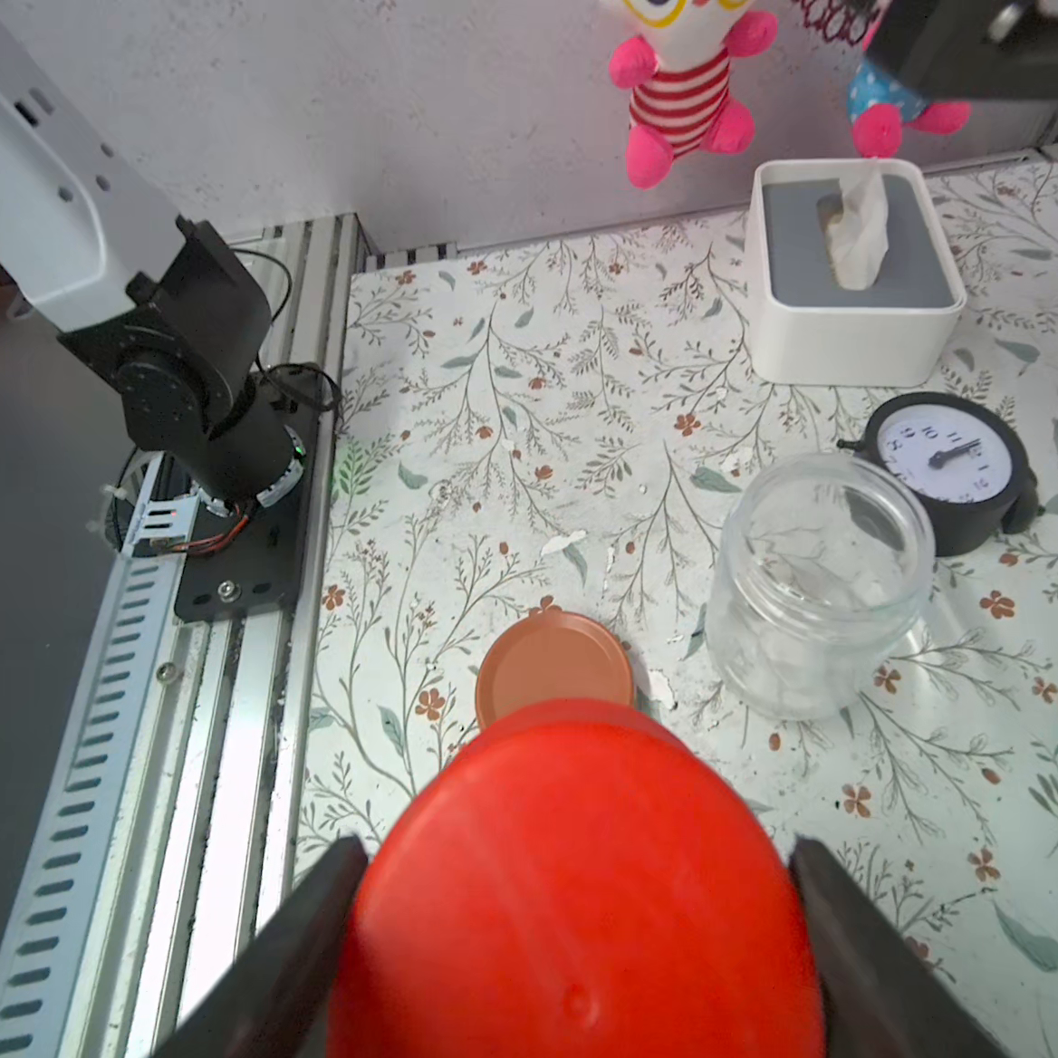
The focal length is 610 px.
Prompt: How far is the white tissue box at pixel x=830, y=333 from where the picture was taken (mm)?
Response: Roughly 400mm from the viewpoint.

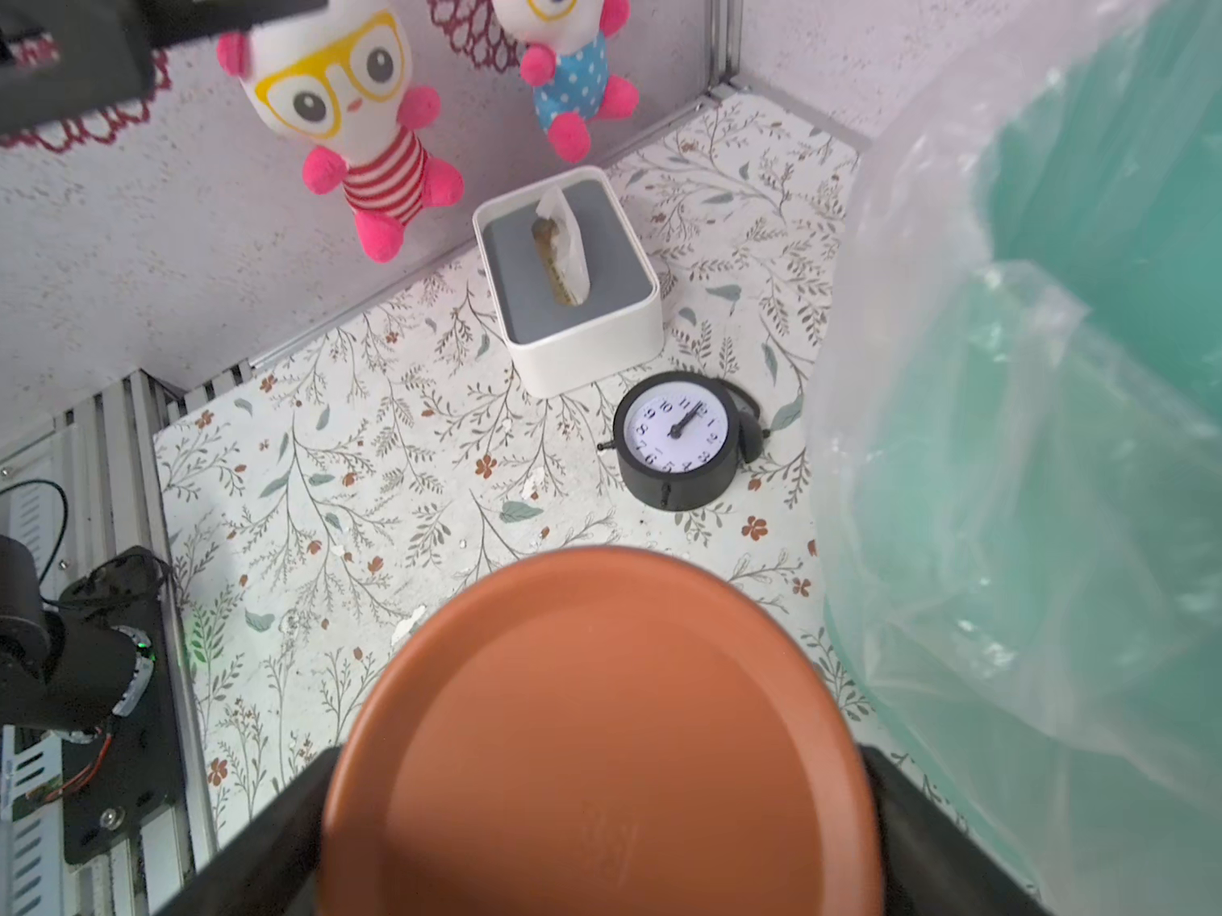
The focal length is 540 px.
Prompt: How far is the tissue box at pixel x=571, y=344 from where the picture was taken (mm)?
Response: Roughly 409mm from the viewpoint.

